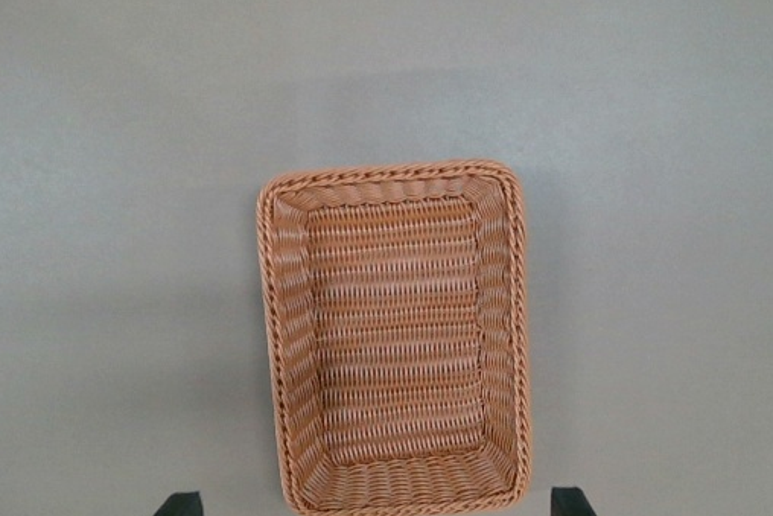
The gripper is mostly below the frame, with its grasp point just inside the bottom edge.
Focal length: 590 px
If we only count the gripper's forward direction, how far is the basket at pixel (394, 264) from the fingertips, in cm? Round it.
Answer: roughly 43 cm
I'm the arm. In my wrist camera, how far is the basket above or below where I'm pointing, in cm? Round it.
Answer: 3 cm up
